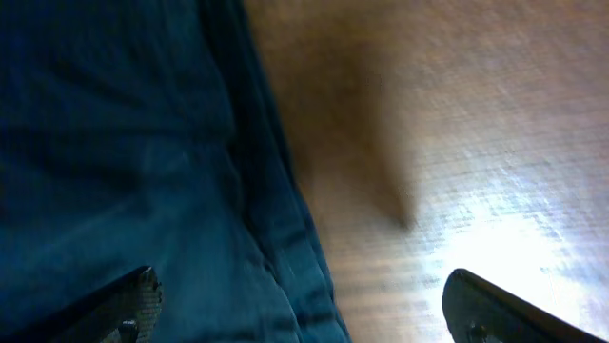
**Question:** How far is it from pixel x=540, y=153 over to pixel x=166, y=231? In centimeters, please.
**Answer:** 13.9

**Question:** Depth of pixel x=517, y=17 from the viewer? In centimeters, please.
**Answer:** 9.1

**Question:** Pixel x=540, y=153 vs pixel x=249, y=326, which is nearer the lens?
**Answer:** pixel x=540, y=153

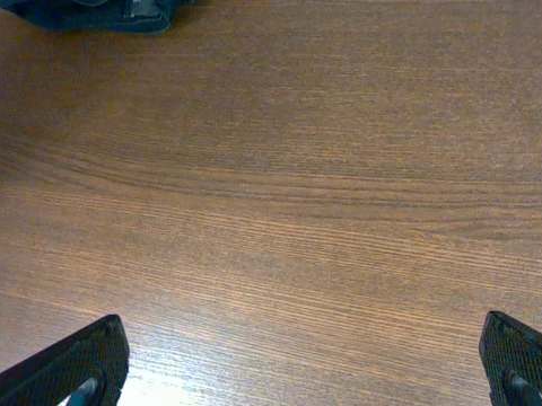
**Question:** How far is it from pixel x=443, y=334 over to pixel x=137, y=143? In centimeters, please.
**Answer:** 28.2

**Question:** Depth of pixel x=443, y=334 from the viewer? In centimeters, please.
**Answer:** 22.6

**Question:** Pixel x=333, y=219 vs pixel x=137, y=143, which is nearer the lens?
**Answer:** pixel x=333, y=219

